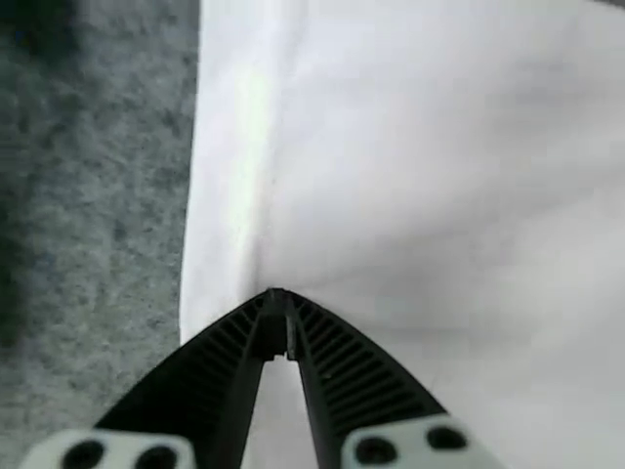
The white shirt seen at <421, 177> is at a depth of 11.4 cm.
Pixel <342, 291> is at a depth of 12.7 cm.
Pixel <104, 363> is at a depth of 13.5 cm.
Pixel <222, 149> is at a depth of 11.2 cm.
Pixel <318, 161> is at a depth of 11.3 cm.
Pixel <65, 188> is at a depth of 11.5 cm.
